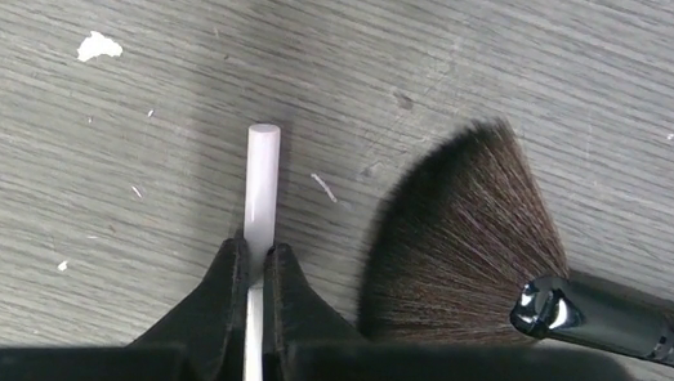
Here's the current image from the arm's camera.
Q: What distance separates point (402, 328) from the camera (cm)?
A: About 15.5 centimetres.
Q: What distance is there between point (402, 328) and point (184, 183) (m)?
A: About 0.071 metres.
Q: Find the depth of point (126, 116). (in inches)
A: About 5.2 inches.
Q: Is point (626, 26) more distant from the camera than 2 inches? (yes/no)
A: Yes.
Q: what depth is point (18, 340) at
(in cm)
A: About 15.6 centimetres.
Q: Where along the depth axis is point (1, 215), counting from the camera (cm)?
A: About 14.0 centimetres.
